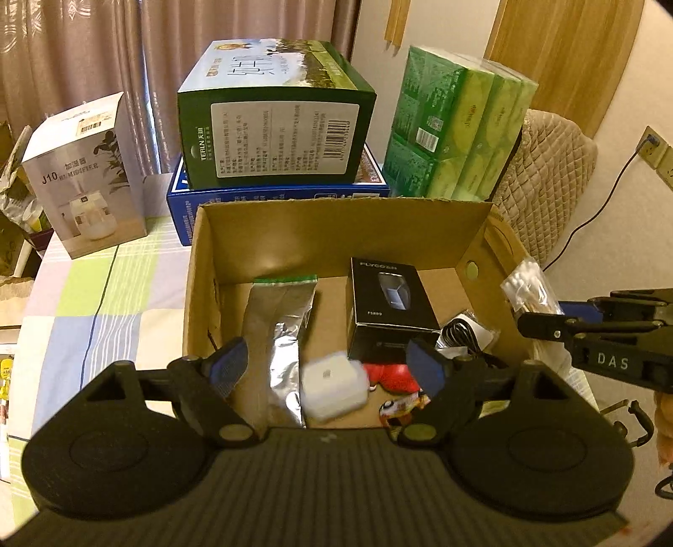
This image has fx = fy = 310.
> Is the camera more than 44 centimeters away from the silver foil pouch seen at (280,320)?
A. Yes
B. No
B. No
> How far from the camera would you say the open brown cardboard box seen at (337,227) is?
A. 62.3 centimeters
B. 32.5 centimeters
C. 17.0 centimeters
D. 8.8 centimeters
B. 32.5 centimeters
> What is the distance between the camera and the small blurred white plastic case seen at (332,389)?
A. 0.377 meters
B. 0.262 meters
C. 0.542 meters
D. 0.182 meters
B. 0.262 meters
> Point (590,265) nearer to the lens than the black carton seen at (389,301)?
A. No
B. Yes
A. No
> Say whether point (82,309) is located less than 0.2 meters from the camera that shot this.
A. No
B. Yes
A. No
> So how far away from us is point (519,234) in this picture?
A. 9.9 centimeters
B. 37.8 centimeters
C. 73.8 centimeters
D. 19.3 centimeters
C. 73.8 centimeters
